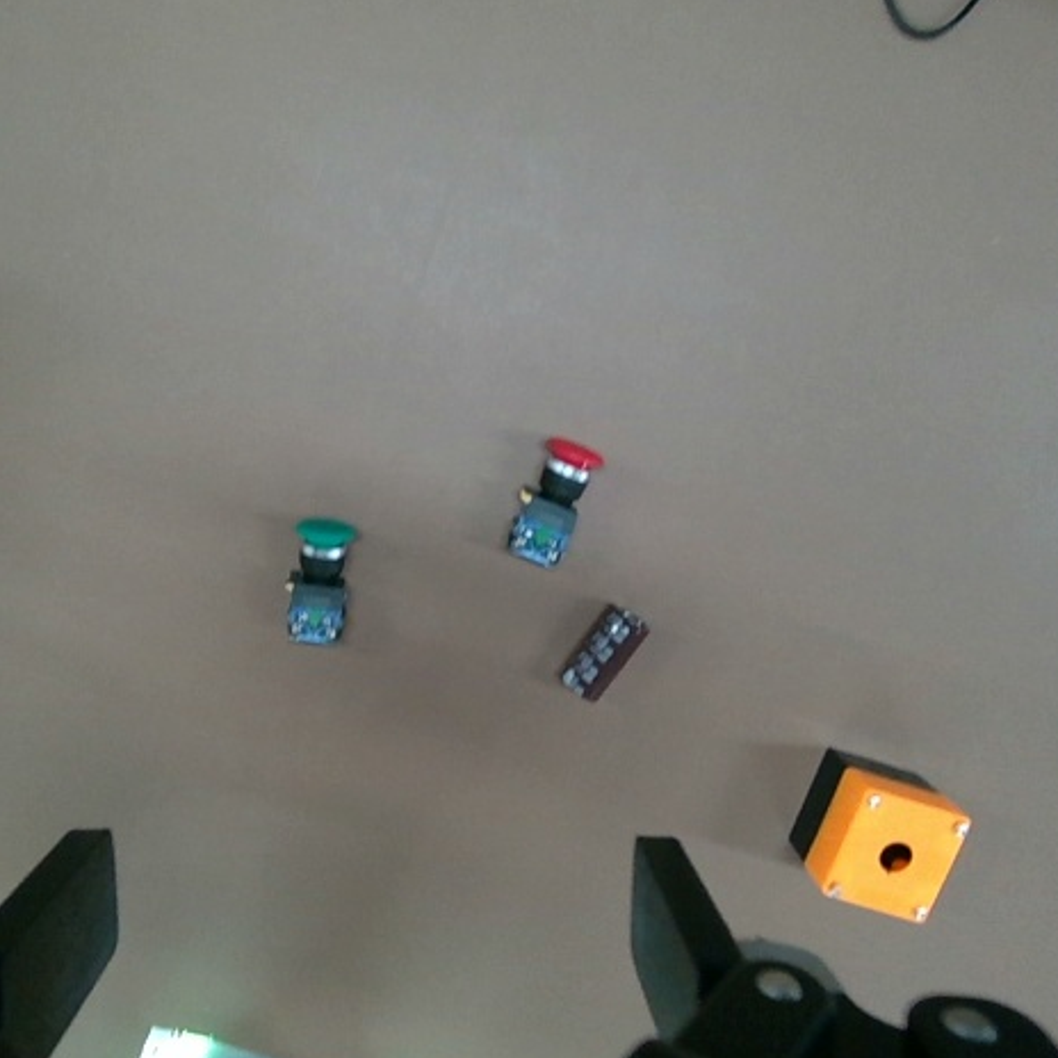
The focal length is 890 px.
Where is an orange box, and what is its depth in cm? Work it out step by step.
Location: (879, 835)
Opposite edges: (851, 902), (905, 771)
Apparent span = sqrt((905 - 851)**2 + (902 - 771)**2) = 142 px
Physical span ~ 9.5 cm
Distance = focal length * physical span / apparent span = 890 * 9.5 / 142 = 59.5 cm
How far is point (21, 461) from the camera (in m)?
0.59
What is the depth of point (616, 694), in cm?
61.1
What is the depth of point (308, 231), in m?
0.56
